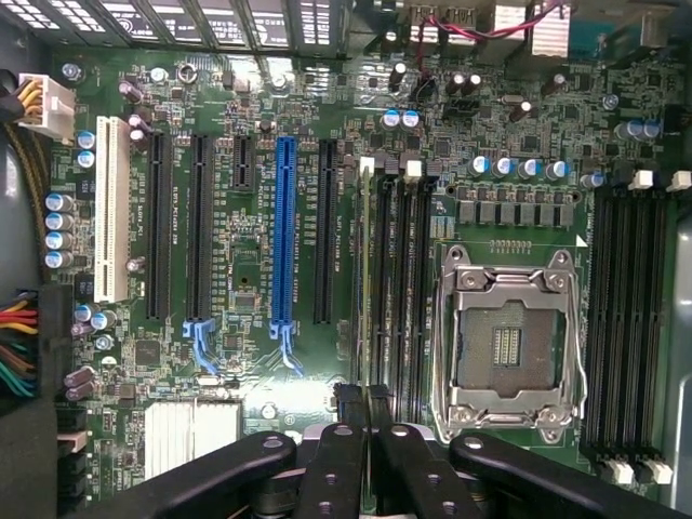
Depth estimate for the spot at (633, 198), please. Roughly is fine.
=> The depth is 216 mm.
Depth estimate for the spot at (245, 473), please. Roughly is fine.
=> The depth is 90 mm.
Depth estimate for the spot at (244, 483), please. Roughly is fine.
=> The depth is 91 mm.
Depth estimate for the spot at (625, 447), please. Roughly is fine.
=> The depth is 224 mm.
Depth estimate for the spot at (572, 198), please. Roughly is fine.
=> The depth is 222 mm.
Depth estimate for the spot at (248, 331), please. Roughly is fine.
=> The depth is 216 mm.
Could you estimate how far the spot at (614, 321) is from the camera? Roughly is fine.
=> I'd estimate 221 mm.
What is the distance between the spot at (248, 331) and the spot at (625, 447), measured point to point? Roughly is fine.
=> I'd say 208 mm.
